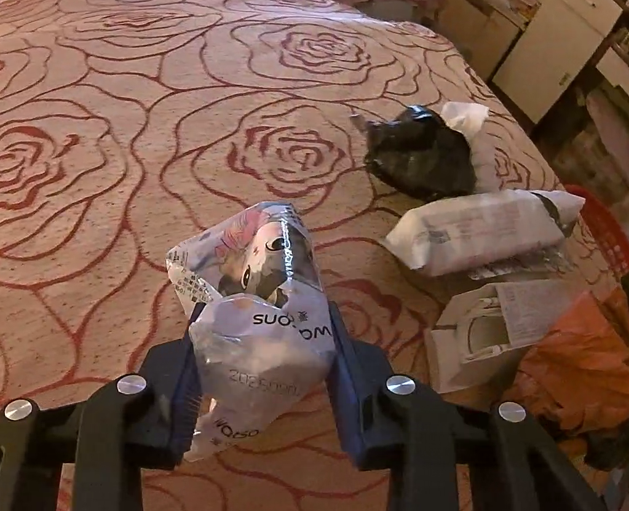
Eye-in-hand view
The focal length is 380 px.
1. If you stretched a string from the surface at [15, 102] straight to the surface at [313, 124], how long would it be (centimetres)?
17.8
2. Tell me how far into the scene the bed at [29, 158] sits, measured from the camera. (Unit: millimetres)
142
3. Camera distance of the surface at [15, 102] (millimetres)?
152
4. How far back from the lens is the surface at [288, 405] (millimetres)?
100
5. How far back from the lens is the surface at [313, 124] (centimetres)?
21.1
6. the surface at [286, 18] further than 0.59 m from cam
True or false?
False
